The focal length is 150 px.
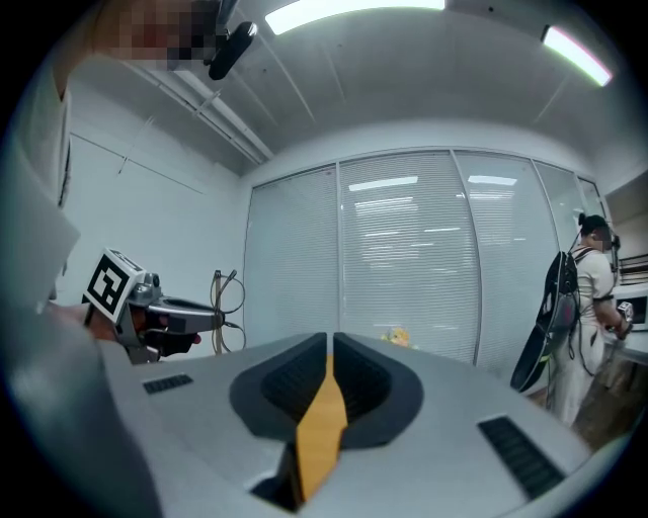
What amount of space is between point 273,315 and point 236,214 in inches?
50.04

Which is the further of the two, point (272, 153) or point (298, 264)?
point (272, 153)

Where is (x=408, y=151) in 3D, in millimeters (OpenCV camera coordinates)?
(703, -924, 1085)

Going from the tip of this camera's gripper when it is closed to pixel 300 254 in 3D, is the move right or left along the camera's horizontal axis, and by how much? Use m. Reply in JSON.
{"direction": "left", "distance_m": 0.236}

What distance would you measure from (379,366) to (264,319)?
5.120 feet

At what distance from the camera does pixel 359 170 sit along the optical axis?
1238 millimetres

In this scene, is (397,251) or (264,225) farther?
(264,225)

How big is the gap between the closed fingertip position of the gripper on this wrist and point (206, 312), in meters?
0.170

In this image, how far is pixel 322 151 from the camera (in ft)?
4.572

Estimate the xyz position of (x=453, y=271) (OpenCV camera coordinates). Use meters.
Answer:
(0.890, 0.105, 0.907)

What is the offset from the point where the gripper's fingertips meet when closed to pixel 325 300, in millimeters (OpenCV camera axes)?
(-12, 303, 1096)

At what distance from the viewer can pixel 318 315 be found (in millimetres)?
1207

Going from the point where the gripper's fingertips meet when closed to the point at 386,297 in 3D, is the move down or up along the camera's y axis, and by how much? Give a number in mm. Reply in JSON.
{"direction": "down", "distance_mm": 247}

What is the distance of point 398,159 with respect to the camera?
3.710 ft

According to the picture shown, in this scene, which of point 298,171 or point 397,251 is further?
point 298,171

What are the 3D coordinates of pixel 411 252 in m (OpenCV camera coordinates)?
(0.607, -0.032, 1.029)

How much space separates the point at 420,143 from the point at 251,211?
6.119 feet

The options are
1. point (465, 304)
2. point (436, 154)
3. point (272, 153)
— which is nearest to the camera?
point (465, 304)

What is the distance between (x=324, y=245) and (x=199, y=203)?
4.477 feet

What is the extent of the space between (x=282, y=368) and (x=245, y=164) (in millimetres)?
2469

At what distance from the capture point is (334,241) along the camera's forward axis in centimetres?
124.0

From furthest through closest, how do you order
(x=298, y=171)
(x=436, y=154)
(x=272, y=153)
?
(x=272, y=153) > (x=298, y=171) > (x=436, y=154)

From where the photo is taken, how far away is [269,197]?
1.537 metres

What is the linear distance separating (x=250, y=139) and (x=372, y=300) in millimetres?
1993

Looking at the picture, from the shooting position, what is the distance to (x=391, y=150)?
1.136 metres

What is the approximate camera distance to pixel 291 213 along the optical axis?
1413 millimetres

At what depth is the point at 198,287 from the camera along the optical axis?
1.178 meters
